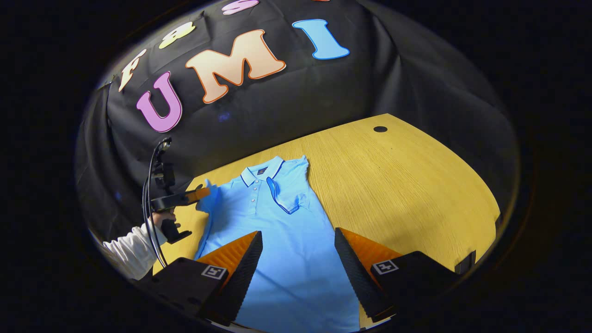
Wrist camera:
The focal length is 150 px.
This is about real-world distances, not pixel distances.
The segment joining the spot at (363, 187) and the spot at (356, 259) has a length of 25.8 cm.
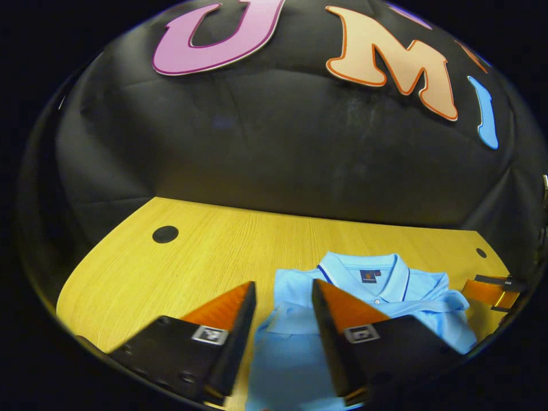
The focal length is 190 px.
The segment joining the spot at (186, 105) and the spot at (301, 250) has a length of 37.7 cm.
